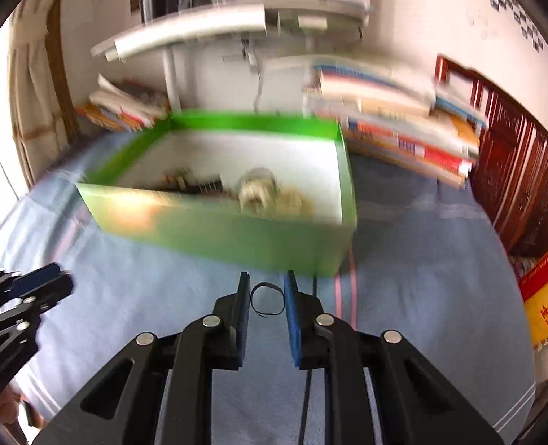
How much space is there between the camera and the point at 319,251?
0.520ft

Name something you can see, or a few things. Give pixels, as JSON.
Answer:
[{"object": "thin black ring", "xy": [267, 299]}]

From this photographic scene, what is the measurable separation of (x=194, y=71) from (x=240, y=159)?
38.3cm

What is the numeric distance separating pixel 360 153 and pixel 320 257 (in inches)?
9.36

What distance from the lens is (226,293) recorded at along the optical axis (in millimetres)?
176

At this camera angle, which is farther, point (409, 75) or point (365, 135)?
point (365, 135)

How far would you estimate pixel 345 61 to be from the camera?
21.1 centimetres

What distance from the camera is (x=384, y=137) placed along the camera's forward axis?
300mm

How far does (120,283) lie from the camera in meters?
0.172

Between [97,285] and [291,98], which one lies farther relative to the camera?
[291,98]

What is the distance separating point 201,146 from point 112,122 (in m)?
0.361

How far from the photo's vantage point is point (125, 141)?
1.312 ft

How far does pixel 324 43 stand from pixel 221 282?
1.543ft

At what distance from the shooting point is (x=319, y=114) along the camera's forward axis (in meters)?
0.296

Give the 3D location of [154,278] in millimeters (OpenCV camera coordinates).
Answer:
(-111, 52, 181)

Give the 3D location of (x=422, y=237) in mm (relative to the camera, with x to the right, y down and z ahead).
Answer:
(173, 18, 216)

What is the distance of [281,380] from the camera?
127mm

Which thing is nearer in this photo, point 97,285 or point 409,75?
point 97,285
